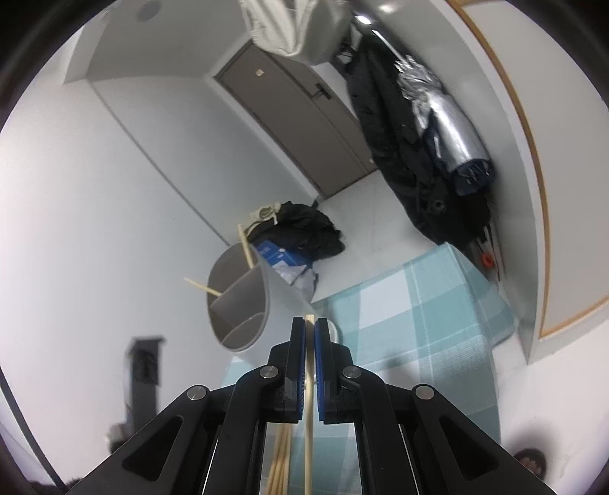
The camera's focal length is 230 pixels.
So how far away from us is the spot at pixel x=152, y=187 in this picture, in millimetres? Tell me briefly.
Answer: The depth of the spot at pixel x=152, y=187 is 1118 millimetres.
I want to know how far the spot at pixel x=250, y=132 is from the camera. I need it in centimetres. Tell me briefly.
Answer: Measured from the camera, the spot at pixel x=250, y=132 is 216.2 centimetres away.
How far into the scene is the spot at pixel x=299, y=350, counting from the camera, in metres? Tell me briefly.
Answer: From where the picture was taken, the spot at pixel x=299, y=350 is about 0.093 metres away.
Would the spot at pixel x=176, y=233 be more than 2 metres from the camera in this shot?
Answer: No.
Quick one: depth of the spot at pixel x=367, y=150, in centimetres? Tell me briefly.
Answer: Relative to the camera, the spot at pixel x=367, y=150 sits at a depth of 216.7 centimetres.
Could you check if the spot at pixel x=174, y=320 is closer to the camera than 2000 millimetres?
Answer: Yes.
